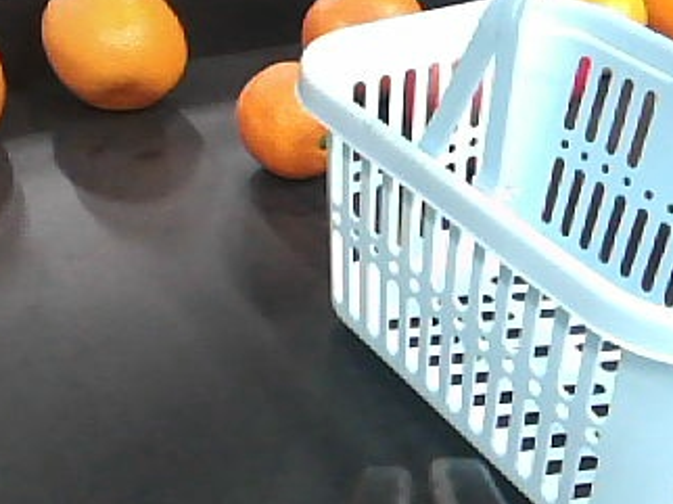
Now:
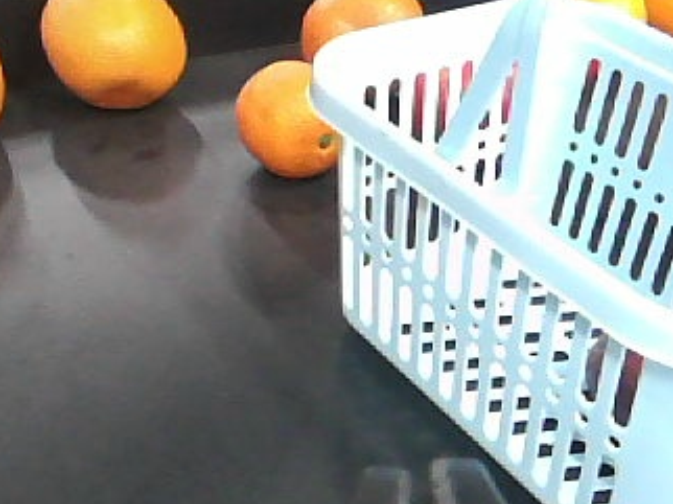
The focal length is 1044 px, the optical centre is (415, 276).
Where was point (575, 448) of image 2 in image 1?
[557, 441]
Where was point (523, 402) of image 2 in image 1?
[506, 396]
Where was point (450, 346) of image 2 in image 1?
[435, 340]
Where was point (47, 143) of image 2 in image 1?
[48, 144]
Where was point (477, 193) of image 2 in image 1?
[465, 189]
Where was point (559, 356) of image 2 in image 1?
[540, 351]
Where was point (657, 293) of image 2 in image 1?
[646, 289]
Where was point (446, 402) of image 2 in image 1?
[432, 396]
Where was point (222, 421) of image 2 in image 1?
[216, 417]
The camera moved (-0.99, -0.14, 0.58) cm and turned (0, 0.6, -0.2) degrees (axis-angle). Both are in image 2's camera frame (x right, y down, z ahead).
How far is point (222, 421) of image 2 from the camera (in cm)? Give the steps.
Match in image 1: (216, 417)
Lens distortion: small
Corrected for the turn = (216, 417) rotated by (0, -0.6, 0.2) degrees = (204, 417)
Disparity in x = 204 - 222 = -18 px
Pixels from centre = 204 - 415 = -211 px
Depth = (focal length * move right - pixels from centre * move ahead) / disparity = (1044 * (-0.99) - (-211) * 0.58) / (-18) = (-1033.56 - (-122.38)) / (-18) = -911.18 / (-18) = 50.6 cm
